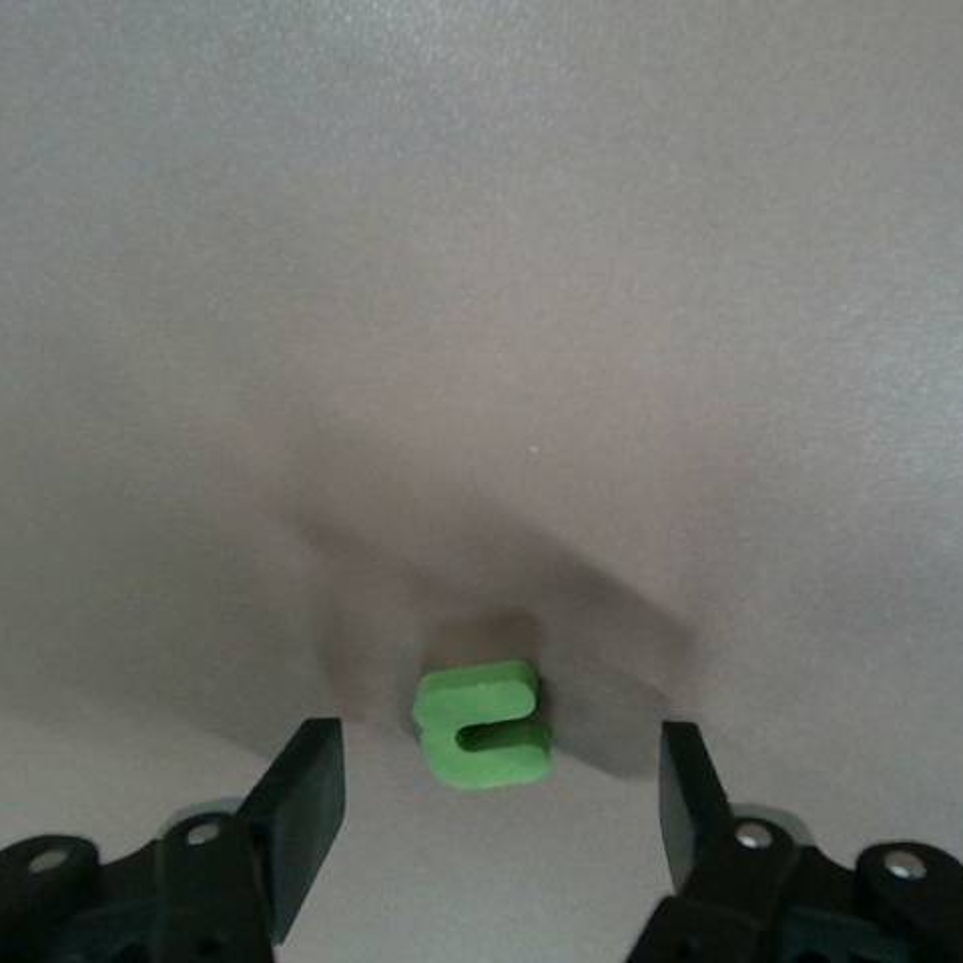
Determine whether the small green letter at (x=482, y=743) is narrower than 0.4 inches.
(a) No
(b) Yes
(a) No

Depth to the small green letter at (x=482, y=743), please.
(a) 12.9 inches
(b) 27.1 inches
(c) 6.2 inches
(c) 6.2 inches

